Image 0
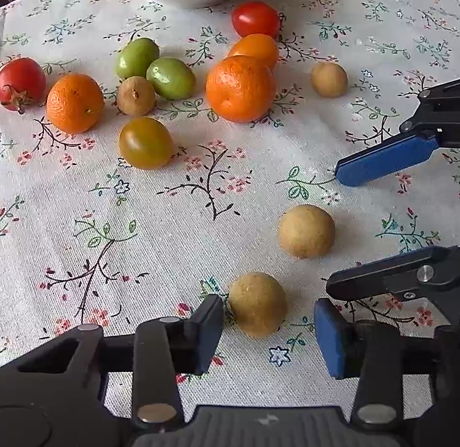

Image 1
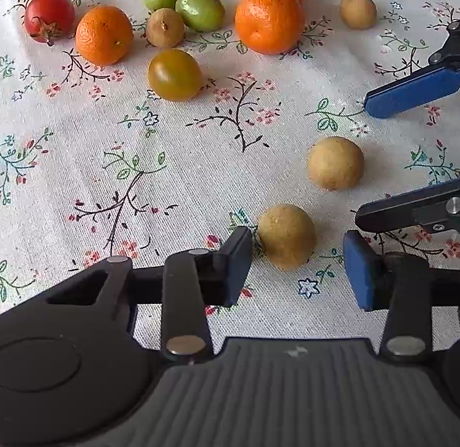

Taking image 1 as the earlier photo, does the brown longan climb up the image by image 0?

no

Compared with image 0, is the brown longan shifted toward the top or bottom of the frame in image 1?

top

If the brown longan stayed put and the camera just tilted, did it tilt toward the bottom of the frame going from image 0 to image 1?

yes

